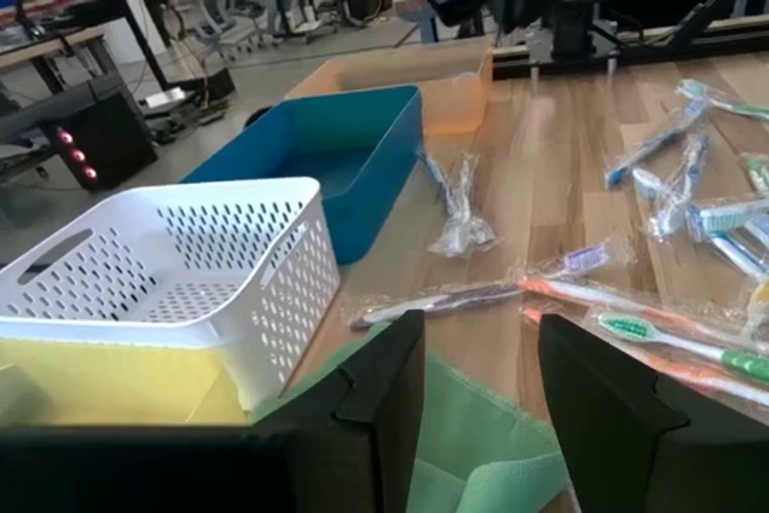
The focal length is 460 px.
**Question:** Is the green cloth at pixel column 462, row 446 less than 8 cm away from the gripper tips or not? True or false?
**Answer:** false

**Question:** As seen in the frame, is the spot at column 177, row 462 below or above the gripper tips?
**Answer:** In the frame, the spot at column 177, row 462 is below the gripper tips.

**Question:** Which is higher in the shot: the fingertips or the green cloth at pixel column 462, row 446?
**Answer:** The fingertips are higher in the shot.

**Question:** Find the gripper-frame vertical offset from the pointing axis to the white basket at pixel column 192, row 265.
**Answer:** Go 8.7 cm down.

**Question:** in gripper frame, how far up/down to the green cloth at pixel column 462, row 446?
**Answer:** Go 11.8 cm down.

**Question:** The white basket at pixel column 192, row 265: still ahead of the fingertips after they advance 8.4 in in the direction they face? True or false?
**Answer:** true

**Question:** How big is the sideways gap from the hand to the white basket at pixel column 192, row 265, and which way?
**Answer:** 23.0 cm to the left, roughly.

